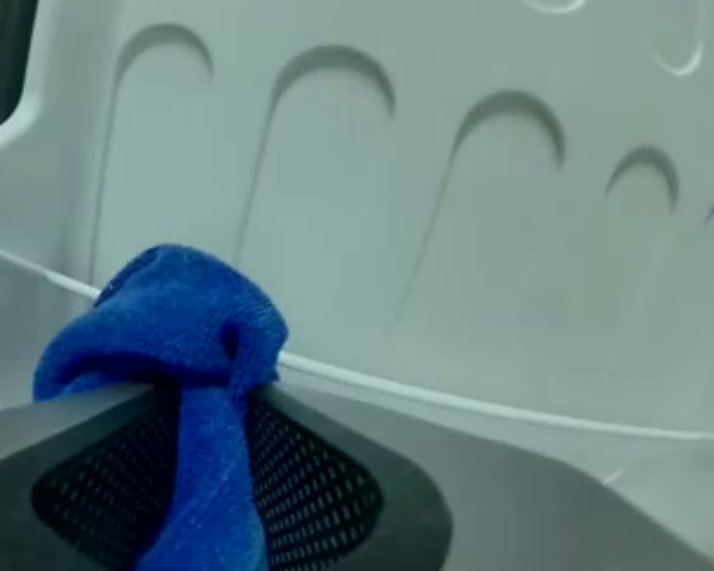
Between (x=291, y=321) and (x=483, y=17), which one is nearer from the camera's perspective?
(x=483, y=17)

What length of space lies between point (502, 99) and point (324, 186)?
62 millimetres

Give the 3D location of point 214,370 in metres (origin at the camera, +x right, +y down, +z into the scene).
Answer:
(-0.040, 0.026, 0.098)

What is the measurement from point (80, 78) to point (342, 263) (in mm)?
114

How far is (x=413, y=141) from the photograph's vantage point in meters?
0.107

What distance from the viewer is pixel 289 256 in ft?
0.389

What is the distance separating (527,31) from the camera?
0.096 meters

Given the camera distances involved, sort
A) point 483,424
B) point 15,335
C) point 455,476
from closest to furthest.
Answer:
point 455,476
point 15,335
point 483,424

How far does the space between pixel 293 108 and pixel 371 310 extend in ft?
0.234

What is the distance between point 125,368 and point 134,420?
0.94 inches

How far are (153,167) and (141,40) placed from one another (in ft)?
0.155

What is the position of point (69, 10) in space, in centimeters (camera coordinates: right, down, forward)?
(-8.8, -9.0, 6.6)

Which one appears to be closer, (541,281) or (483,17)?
(483,17)

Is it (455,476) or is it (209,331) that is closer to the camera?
(455,476)

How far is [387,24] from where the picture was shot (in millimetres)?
94

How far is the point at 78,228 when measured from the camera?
0.107 metres

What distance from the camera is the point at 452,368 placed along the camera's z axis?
13.6 centimetres

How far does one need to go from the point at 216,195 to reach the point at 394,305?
0.232 feet

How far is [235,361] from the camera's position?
10.1 centimetres

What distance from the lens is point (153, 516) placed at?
0.090 metres

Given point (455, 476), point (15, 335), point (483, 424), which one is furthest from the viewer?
point (483, 424)

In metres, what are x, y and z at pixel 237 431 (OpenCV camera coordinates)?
(-0.033, 0.045, 0.103)

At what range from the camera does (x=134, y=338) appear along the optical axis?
8.9 cm
